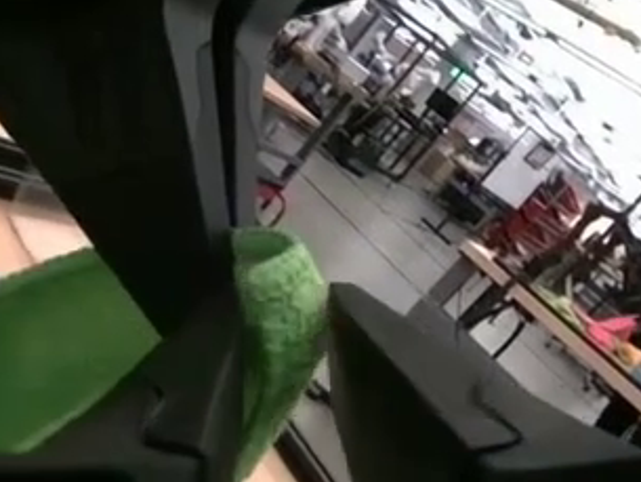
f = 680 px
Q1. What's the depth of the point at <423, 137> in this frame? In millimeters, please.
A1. Approximately 5196 mm

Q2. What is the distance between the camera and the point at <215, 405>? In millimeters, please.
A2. Approximately 68 mm

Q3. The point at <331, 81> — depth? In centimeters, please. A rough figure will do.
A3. Approximately 387 cm

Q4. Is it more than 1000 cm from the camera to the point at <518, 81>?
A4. No

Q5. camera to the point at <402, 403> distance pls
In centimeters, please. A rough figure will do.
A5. Approximately 8 cm

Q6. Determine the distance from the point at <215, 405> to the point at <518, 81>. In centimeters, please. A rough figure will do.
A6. Approximately 508 cm

